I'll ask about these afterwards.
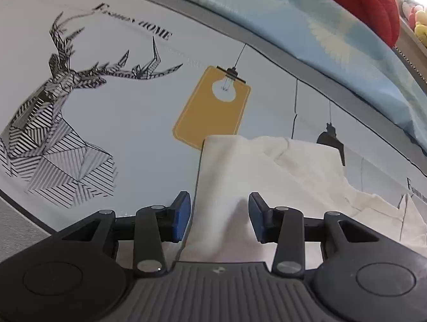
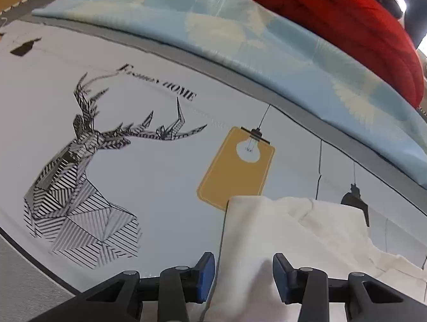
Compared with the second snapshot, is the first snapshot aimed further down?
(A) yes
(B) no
A
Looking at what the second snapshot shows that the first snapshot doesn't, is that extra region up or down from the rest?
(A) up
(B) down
A
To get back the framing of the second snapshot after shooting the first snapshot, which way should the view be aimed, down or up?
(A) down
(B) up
B
